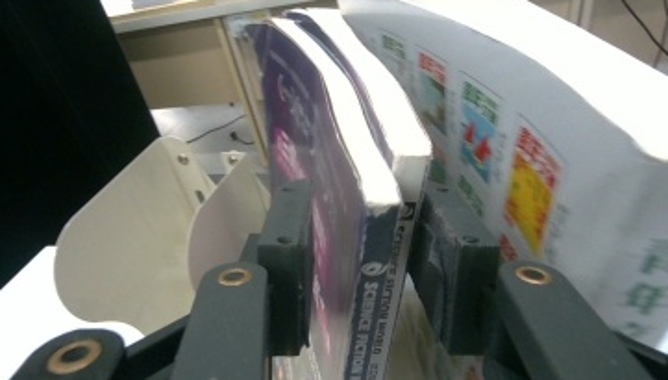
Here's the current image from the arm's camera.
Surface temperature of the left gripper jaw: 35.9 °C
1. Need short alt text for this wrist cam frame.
Gripper jaws around two upright paperback books
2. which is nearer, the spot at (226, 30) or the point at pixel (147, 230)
The point at pixel (147, 230)
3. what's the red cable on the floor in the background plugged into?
The cable in the background is black, not red, and I can't make out what it's plugged into.
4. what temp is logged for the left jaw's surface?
35.9 °C
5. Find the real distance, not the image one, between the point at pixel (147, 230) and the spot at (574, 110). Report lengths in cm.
29.9 cm
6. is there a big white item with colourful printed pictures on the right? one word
Yes
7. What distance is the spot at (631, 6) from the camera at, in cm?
121.0 cm
